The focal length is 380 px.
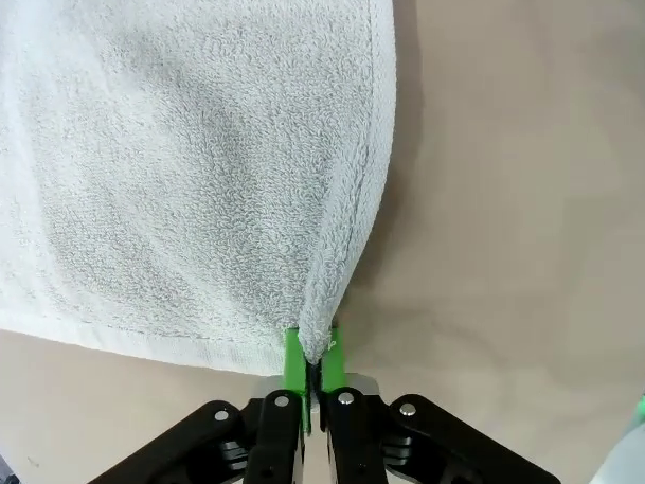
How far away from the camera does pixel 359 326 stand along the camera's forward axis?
0.151 meters

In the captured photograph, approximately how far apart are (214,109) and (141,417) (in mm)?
182

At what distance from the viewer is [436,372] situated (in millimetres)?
154

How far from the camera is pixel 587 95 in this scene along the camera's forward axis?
0.349 feet

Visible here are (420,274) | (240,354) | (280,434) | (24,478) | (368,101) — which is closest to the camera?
(280,434)

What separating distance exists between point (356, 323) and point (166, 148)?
0.330 ft

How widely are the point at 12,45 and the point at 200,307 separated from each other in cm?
16.3

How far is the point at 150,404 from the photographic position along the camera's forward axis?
190 mm

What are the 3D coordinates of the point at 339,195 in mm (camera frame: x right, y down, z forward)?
(6, -16, 128)

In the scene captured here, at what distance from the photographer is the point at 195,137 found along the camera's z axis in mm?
131

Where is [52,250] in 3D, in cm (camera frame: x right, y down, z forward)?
(-13.6, 0.3, 16.0)

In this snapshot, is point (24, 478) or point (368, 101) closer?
point (368, 101)

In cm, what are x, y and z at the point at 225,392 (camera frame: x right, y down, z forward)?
(-4.8, 7.4, 17.5)

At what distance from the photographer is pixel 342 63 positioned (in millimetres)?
117

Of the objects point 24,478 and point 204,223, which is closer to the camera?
point 204,223

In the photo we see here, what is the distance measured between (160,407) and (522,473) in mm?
187

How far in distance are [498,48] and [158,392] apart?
0.728ft

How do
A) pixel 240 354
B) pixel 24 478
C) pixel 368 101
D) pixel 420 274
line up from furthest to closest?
pixel 24 478, pixel 240 354, pixel 420 274, pixel 368 101

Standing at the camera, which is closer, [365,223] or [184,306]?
[365,223]

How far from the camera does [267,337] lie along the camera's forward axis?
0.154 meters

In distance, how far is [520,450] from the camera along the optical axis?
16.6 cm

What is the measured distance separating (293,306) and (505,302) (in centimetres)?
8.3

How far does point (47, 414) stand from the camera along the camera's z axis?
0.224 metres
